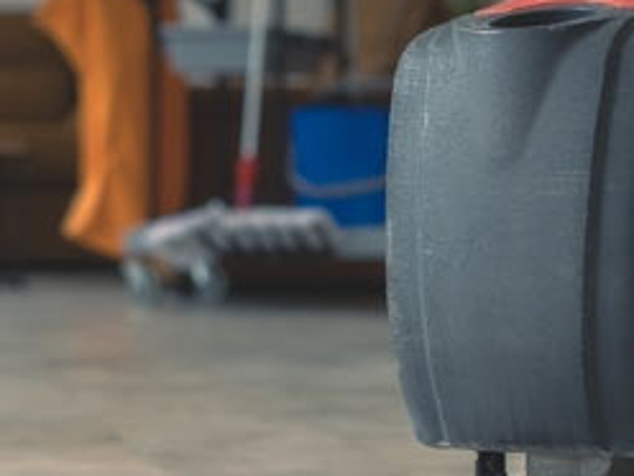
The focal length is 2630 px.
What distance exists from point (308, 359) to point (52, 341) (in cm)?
65

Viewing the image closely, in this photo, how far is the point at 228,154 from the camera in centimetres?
724

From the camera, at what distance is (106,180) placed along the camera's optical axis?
651cm

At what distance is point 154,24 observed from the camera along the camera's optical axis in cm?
638

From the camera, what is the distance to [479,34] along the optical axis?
177 cm

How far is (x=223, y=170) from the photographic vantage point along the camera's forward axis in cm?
726

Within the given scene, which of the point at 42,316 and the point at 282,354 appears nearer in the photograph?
the point at 282,354

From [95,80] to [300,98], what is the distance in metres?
0.51

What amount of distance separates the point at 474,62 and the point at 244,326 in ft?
11.6

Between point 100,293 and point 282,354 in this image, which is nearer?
point 282,354

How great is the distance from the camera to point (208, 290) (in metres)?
6.07

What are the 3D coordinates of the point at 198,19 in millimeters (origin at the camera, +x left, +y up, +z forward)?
(447, 821, 9943)

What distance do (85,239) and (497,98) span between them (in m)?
4.86

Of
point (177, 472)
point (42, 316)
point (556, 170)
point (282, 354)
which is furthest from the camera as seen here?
point (42, 316)

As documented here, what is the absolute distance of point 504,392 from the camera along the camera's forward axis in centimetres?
177

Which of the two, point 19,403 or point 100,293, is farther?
point 100,293

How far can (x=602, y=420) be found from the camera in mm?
1726

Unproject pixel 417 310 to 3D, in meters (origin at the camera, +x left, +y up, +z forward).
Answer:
(-0.07, -0.05, 1.84)

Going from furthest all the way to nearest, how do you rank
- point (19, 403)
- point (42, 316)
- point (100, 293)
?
point (100, 293) > point (42, 316) > point (19, 403)

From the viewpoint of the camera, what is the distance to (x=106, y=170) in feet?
21.4

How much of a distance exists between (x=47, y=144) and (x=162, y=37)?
2.04 m

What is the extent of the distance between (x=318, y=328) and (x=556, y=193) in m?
3.49

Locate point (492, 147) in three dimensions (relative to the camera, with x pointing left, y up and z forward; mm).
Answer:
(-117, 61, 1755)
